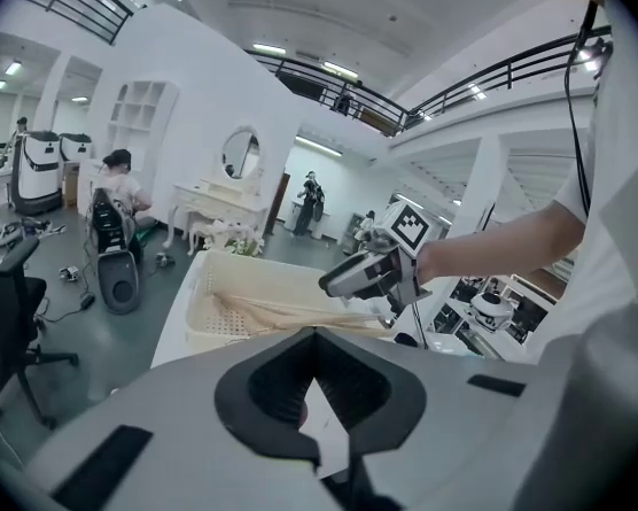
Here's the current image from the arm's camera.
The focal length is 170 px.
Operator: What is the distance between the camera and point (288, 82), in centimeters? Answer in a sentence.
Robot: The camera is 268 cm from point (288, 82).
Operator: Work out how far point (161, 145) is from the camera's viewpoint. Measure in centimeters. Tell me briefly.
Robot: 149 cm, roughly.
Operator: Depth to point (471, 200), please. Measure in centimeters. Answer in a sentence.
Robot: I'd estimate 130 cm.
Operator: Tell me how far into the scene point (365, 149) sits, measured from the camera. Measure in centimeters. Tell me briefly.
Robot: About 328 cm.
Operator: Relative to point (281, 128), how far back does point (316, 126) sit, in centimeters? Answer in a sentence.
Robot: My estimate is 124 cm.
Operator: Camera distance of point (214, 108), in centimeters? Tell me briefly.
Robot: Roughly 146 cm.
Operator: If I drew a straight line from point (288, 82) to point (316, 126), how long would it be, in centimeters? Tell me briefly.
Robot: roughly 133 cm
